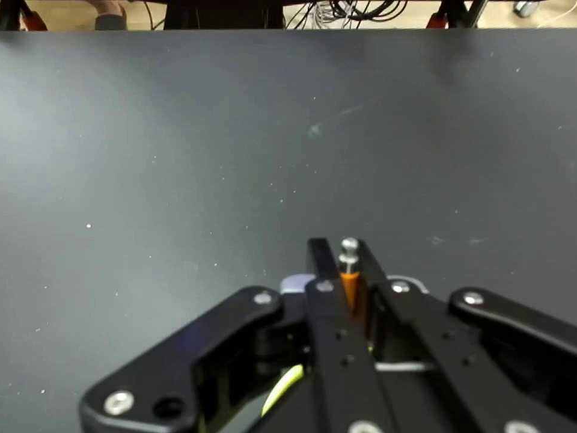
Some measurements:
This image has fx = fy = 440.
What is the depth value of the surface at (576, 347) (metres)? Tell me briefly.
The distance between the lens and the surface at (576, 347) is 0.10 m.
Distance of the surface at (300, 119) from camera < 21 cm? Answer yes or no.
No
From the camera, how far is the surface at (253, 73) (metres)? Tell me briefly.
Relative to the camera, the surface at (253, 73) sits at a depth of 0.39 m.
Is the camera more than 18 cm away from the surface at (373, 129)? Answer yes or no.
Yes
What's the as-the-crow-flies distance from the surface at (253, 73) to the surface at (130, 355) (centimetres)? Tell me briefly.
The Euclidean distance from the surface at (253, 73) to the surface at (130, 355) measures 26 cm.
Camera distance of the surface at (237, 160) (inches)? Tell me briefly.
From the lens, the surface at (237, 160) is about 14 in away.
